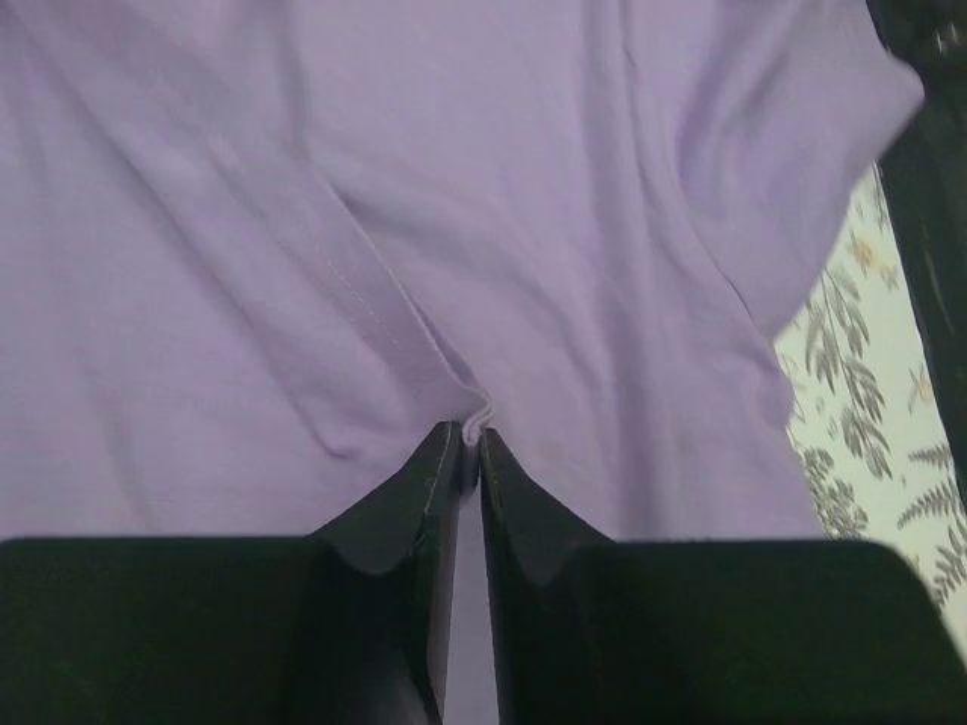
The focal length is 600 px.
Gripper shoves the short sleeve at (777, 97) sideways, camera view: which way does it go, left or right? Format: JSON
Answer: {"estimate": "right"}
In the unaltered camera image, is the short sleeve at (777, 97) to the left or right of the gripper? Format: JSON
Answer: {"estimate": "right"}
